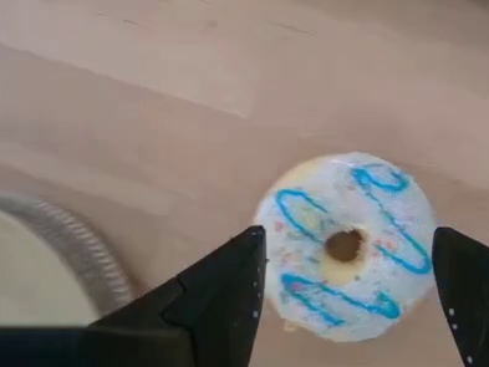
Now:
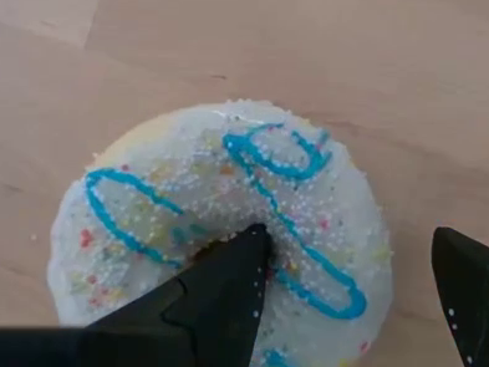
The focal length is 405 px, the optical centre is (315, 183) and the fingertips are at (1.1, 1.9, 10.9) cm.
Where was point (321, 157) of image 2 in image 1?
[404, 180]
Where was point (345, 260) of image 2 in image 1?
[423, 241]
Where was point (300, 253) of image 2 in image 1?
[399, 236]
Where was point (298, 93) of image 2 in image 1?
[378, 141]
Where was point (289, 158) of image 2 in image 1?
[387, 180]
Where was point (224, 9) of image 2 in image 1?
[333, 93]
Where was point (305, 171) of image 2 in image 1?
[397, 187]
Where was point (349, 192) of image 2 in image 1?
[421, 201]
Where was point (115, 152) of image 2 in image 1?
[291, 179]
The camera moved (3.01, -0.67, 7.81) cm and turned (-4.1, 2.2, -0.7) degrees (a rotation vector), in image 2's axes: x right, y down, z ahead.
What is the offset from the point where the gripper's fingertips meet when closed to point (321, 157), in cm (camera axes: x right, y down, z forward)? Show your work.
Match in image 1: (404, 180)
Lens distortion: small
Corrected for the turn = (404, 180) rotated by (4.1, -2.2, 0.7) degrees = (388, 152)
Parallax in x = 388 - 321 = 67 px
Pixels from centre = 388 - 315 = 73 px
Depth = (focal length * move right - pixels from centre * move ahead) / parallax = (405 * 3.01 - 73 * 7.81) / 67 = (1219.05 - 570.13) / 67 = 648.92 / 67 = 9.7 cm
Right of the camera = (x - centre x) * depth / focal length = (321 - 315) * 9.7 / 405 = 0.1 cm
Down from the camera = (y - centre y) * depth / focal length = (157 - 183) * 9.7 / 405 = -0.6 cm
Offset = (right, down, depth) - fingertips = (0.1, -0.6, 9.7) - (1.1, 1.9, 10.9) = (-1.0, -2.5, -1.2) cm
Between the fingers? no
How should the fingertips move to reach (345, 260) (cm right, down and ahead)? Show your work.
Match in image 1: (423, 241)
Lens distortion: small
Corrected for the turn = (423, 241) rotated by (4.1, -2.2, 0.7) degrees = (405, 212)
Parallax in x = 405 - 345 = 60 px
Pixels from centre = 405 - 315 = 90 px
Depth = (focal length * move right - pixels from centre * move ahead) / parallax = (405 * 3.01 - 90 * 7.81) / 60 = (1219.05 - 702.9) / 60 = 516.15 / 60 = 8.6 cm
Right of the camera = (x - centre x) * depth / focal length = (345 - 315) * 8.6 / 405 = 0.6 cm
Down from the camera = (y - centre y) * depth / focal length = (260 - 183) * 8.6 / 405 = 1.6 cm
Offset = (right, down, depth) - fingertips = (0.6, 1.6, 8.6) - (1.1, 1.9, 10.9) = (-0.5, -0.3, -2.3) cm
Between the fingers? maybe
